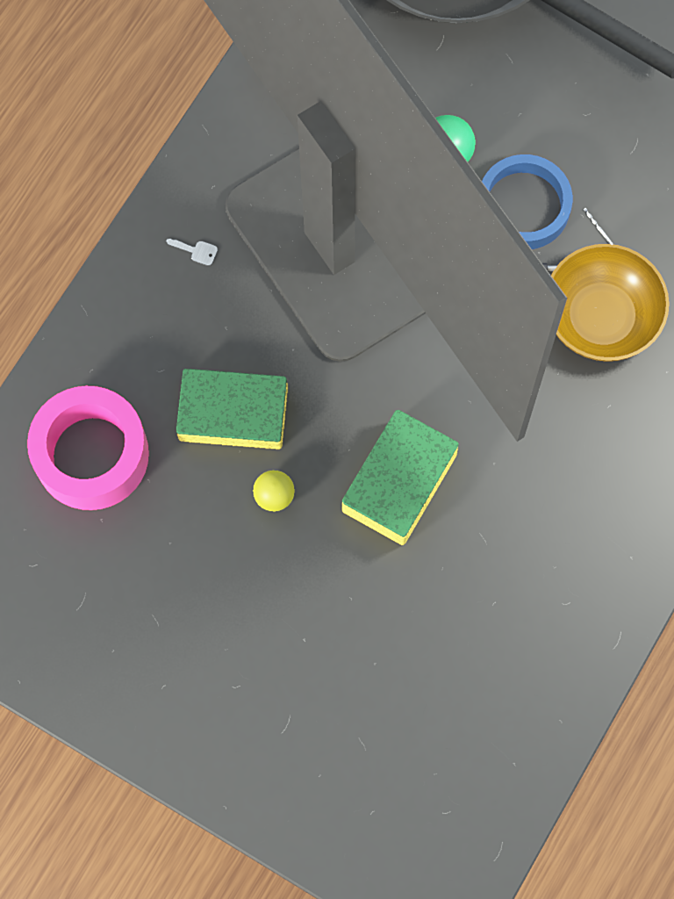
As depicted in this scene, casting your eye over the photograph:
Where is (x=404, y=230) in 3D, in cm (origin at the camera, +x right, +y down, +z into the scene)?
(5.9, -19.3, 169.2)

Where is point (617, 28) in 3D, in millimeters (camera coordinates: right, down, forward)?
(285, -427, 1948)

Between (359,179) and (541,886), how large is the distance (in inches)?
50.90

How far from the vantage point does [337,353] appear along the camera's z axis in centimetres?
191.0

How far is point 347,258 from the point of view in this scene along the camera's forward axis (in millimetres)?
1914

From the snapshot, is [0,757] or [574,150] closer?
[574,150]

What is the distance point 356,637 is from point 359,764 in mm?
121

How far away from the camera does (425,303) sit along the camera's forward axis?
1774mm

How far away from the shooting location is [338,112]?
5.464 feet

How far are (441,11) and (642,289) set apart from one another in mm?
371

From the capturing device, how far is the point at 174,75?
9.888 feet

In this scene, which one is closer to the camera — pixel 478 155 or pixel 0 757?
pixel 478 155

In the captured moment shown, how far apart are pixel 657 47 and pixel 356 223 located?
1.150ft

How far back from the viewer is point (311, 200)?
1.828 m

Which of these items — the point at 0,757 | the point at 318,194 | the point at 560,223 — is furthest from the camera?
the point at 0,757

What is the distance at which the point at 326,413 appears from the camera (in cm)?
190.3

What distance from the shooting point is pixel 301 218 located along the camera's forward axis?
1.950m

